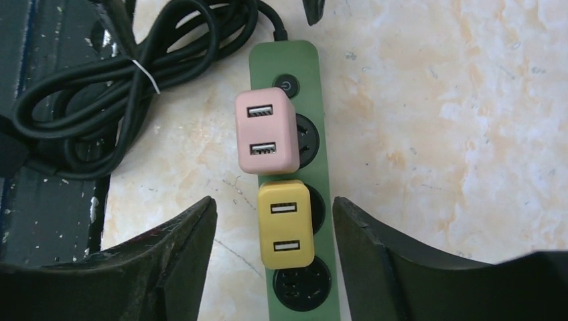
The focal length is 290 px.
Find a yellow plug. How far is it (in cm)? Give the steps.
Location: (285, 207)
Edges: (281, 181), (289, 267)
Span in pixels = sqrt((289 - 281)^2 + (267 - 181)^2) = 86 px
Actual span ≈ 4.1 cm
Depth = focal length * actual span / span in pixels = 290 * 4.1 / 86 = 13.8 cm
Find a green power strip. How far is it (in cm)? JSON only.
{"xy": [278, 58], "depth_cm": 18.7}
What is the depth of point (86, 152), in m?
0.209
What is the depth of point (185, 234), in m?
0.103
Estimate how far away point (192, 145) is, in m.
0.213
